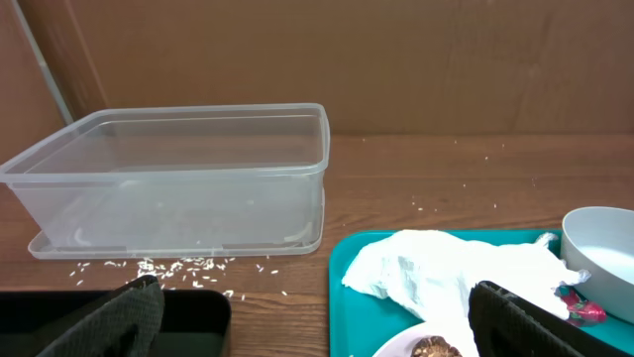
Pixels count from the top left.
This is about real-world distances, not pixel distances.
[request] Measure the straight-line distance from point (559,325) to point (196,108). A rough figure will do. Tell me briefly.
[reply] Close to 45 cm.
[request] Measure the straight-line distance from point (301,258) to point (503,190). A rough figure will do. Tell me briefly.
[reply] Close to 29 cm.
[request] Measure the straight-line distance from point (487,323) to point (202,178). A rough figure will do. Tell me briefly.
[reply] Close to 26 cm.
